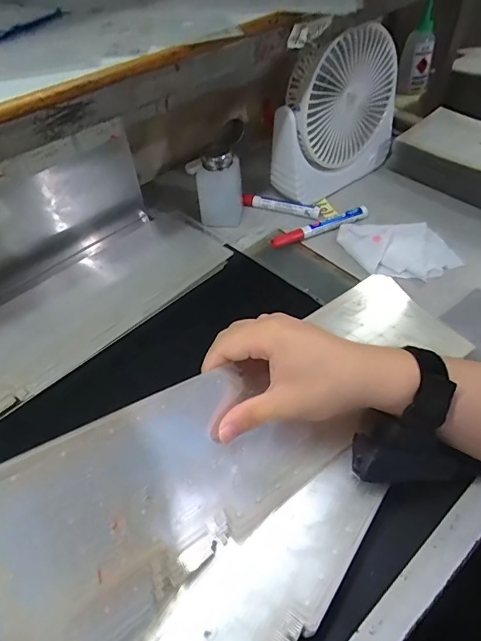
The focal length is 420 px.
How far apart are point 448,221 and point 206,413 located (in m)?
0.45

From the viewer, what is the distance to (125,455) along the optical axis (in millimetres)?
275

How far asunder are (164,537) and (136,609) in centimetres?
4.1

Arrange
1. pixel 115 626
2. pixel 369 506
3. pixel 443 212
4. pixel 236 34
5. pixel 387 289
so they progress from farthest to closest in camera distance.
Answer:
pixel 443 212 > pixel 387 289 > pixel 236 34 > pixel 369 506 > pixel 115 626

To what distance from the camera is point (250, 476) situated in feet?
1.05

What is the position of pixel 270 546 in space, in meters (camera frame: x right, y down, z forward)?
(0.021, 0.160, 0.299)

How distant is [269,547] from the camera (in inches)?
11.77

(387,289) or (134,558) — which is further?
(387,289)

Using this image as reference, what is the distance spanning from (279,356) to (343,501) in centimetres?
12.4

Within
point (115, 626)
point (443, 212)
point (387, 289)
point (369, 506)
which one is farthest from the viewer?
point (443, 212)

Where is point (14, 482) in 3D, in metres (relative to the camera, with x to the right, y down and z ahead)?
(-0.127, 0.091, 0.238)

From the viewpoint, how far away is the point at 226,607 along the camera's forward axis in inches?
11.01

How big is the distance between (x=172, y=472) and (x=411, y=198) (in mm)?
510

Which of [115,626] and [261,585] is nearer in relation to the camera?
[115,626]

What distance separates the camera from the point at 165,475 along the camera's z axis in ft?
0.95

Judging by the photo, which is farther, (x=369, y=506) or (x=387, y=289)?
(x=387, y=289)

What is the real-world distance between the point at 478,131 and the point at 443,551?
581 millimetres

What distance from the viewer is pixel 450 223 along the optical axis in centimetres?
57.1

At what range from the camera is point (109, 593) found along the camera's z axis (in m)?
0.25

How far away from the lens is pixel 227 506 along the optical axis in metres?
0.30

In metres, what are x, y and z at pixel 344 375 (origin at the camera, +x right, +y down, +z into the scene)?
(0.073, 0.039, 0.297)

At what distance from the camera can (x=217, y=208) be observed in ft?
1.90

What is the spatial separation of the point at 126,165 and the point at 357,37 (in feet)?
1.05
